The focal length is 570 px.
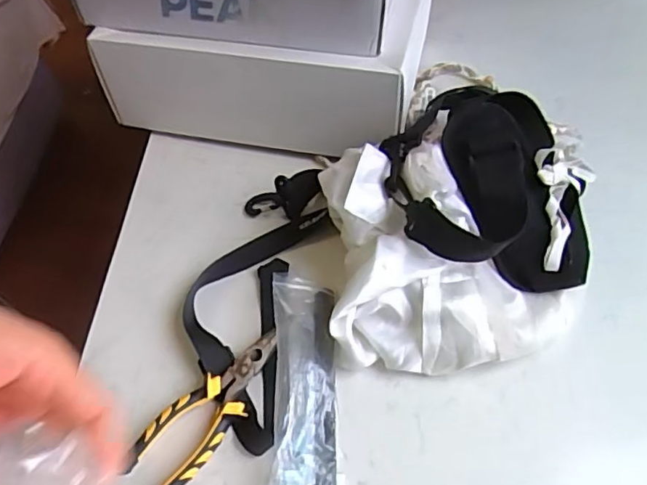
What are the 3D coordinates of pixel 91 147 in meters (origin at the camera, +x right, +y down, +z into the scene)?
(-0.624, -0.257, 1.526)

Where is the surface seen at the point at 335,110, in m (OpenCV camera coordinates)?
(0.013, -0.145, 0.627)

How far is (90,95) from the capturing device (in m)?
1.494

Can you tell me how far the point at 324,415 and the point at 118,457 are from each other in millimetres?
174

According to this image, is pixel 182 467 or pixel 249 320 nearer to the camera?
pixel 182 467

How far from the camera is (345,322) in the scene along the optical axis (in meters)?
0.498

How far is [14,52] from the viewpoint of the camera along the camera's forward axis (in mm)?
1268

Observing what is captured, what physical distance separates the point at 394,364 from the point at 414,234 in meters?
0.120

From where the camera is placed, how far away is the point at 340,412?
511mm

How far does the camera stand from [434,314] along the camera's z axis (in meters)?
0.514

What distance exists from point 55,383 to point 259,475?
0.957 ft

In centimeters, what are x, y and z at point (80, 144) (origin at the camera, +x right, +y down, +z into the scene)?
(-65.2, -26.5, 152.4)

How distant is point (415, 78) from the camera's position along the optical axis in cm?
75.9

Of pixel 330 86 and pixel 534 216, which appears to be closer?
pixel 534 216

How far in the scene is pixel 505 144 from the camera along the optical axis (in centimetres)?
51.7

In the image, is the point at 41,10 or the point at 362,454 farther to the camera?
the point at 41,10

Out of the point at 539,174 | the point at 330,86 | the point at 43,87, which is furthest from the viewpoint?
the point at 43,87

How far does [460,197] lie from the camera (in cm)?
52.8

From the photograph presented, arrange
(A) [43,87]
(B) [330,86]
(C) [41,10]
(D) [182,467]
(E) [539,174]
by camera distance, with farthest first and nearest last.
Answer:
(A) [43,87] > (C) [41,10] > (B) [330,86] > (E) [539,174] > (D) [182,467]

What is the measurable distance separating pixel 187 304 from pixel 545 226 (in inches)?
13.99

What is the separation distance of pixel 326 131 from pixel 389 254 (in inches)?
8.05

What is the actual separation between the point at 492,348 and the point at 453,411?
0.066 m

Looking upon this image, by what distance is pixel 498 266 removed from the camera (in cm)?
53.1
